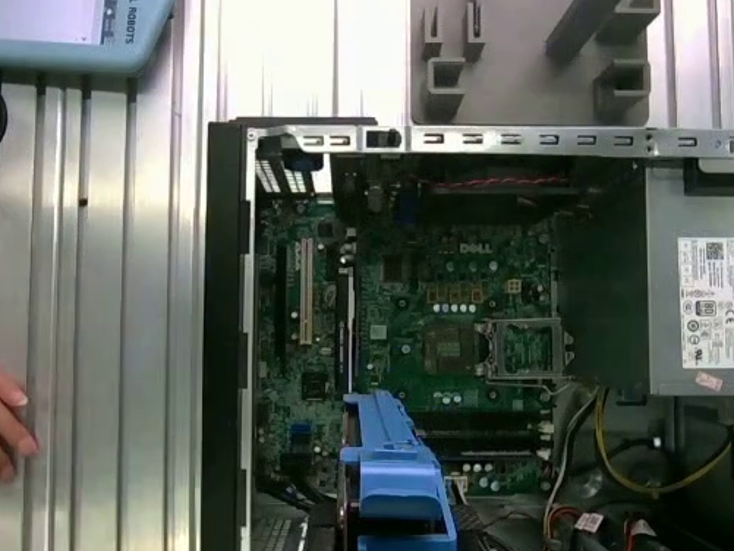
Between the spot at (658,208) and the spot at (308,321), the lens is nearest to the spot at (658,208).
The camera is separated from the ribbed silver table at (76,315) by 49 cm.
Along the camera's viewing axis, the spot at (100,49) is 48 cm out.
Measured from the camera, the spot at (339,548) is 13 cm away.
In camera coordinates, the spot at (198,255) has a depth of 50 cm.
The spot at (207,479) appears at a camera distance of 31 cm.
